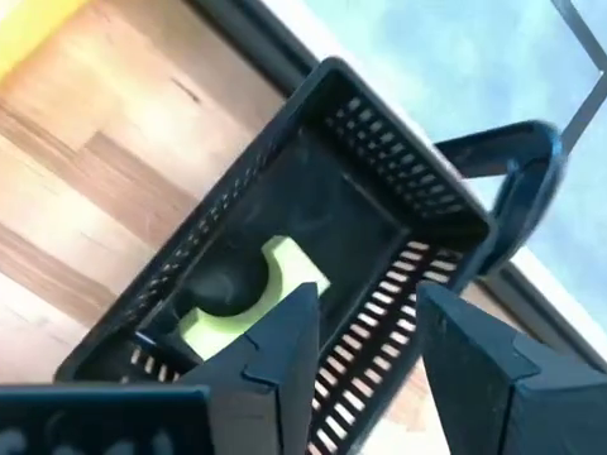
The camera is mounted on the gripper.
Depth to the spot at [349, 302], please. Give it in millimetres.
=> 220 millimetres
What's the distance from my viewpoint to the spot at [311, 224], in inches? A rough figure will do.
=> 8 inches
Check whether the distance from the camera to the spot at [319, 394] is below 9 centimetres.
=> no
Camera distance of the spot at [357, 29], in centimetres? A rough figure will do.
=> 111 centimetres
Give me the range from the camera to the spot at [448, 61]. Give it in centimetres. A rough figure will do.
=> 121 centimetres
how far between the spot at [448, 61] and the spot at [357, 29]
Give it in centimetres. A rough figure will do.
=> 31 centimetres
